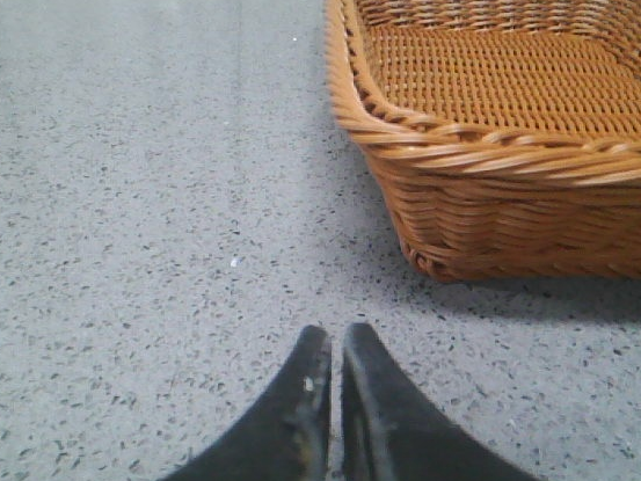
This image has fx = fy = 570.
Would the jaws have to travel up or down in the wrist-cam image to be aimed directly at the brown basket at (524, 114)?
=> up
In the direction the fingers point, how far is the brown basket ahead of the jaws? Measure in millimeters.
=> 217 mm
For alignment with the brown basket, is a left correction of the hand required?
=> no
